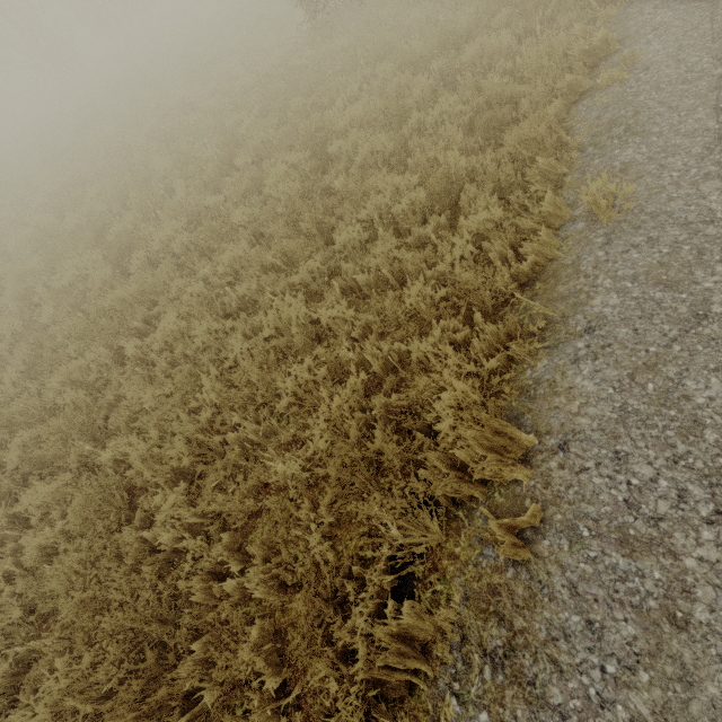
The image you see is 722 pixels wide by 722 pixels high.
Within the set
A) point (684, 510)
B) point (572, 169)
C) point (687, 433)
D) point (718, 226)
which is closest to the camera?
point (684, 510)

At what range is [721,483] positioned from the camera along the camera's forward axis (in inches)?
81.7

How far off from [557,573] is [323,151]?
7467 millimetres

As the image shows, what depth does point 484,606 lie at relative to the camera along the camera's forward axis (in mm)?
2303

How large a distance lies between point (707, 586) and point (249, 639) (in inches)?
115

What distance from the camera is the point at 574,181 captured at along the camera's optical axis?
13.3ft

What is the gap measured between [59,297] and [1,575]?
5372 millimetres

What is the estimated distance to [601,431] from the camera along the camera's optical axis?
2451 millimetres

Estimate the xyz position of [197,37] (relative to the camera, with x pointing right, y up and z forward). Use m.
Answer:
(-9.09, 18.02, 20.12)

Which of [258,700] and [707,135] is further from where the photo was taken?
[707,135]

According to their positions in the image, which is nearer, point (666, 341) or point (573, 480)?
point (573, 480)

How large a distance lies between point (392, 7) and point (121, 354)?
1192 centimetres

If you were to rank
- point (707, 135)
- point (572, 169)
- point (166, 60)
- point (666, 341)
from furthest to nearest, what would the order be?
1. point (166, 60)
2. point (572, 169)
3. point (707, 135)
4. point (666, 341)

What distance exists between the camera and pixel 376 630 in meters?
2.49

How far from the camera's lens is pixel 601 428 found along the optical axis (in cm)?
246

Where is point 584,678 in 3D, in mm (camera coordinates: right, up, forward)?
(1155, -1637, 1861)

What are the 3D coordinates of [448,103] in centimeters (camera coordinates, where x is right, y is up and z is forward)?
(140, 412, 577)

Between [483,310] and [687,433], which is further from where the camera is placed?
[483,310]

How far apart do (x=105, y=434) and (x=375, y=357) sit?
4192 mm

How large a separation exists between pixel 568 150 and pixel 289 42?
12.5 meters

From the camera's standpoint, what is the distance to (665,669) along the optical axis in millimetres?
1775

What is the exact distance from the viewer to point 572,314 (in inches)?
120

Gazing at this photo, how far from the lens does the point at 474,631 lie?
2.27m
